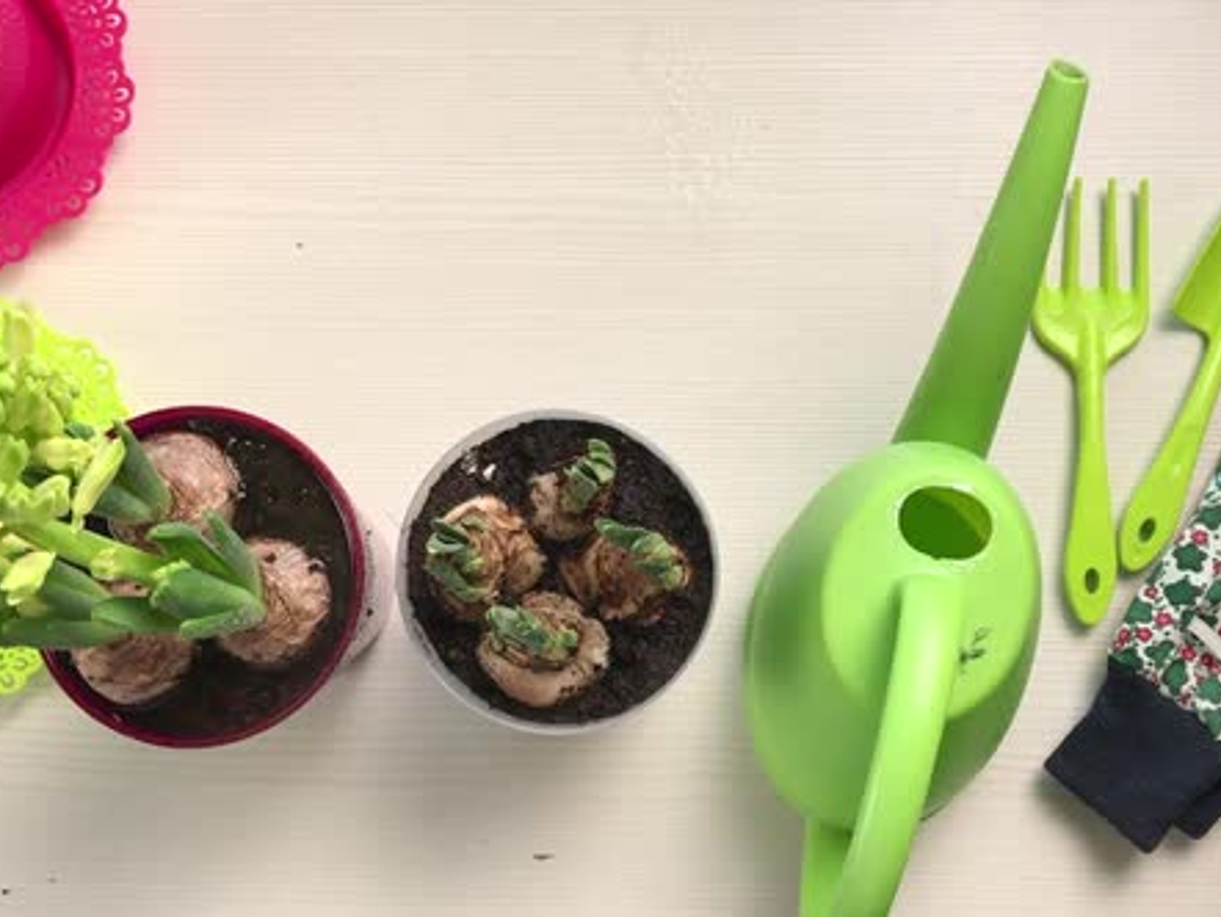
distance camera the pink flower pot at (x=269, y=515)
Tell me briefly.
That's 0.764 metres.
Depth of the watering can spout at (x=1001, y=280) from the viewer? Tell me briefly.
0.735 metres.
The glove cuff at (x=1139, y=758): how much farther than the hyacinth plant at (x=26, y=509)? Tell me briefly.
Something like 0.230 metres.
